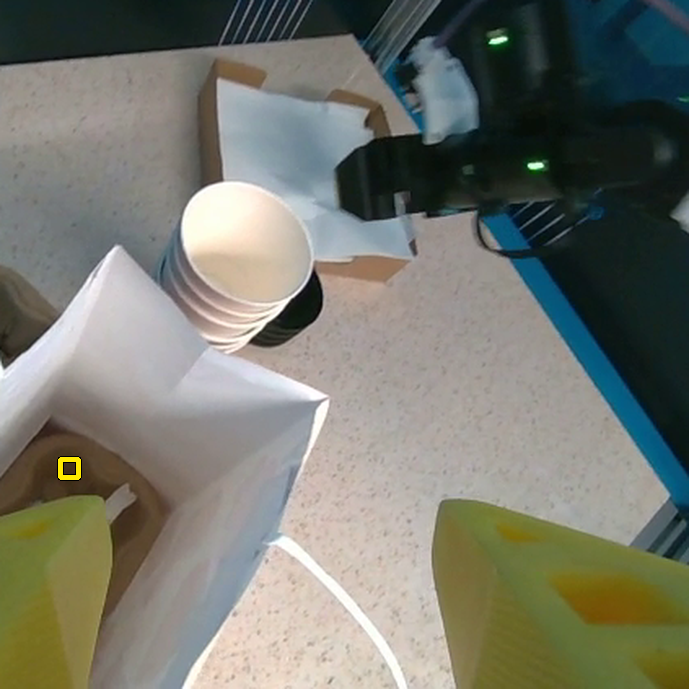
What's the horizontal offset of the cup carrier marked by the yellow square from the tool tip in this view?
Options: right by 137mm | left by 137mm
left by 137mm
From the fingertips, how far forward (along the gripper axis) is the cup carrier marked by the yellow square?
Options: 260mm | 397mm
260mm
